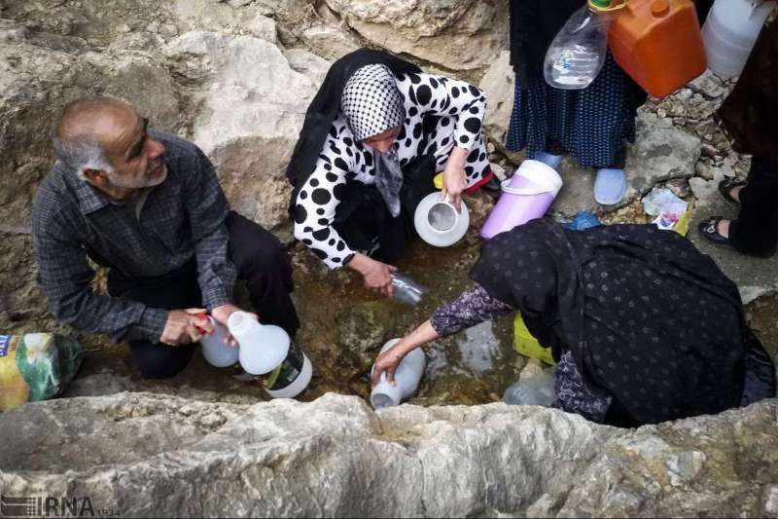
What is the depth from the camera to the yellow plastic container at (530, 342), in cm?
286.6
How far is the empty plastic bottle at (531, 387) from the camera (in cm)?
278.1
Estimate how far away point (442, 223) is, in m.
3.158
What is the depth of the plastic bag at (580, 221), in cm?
337.9
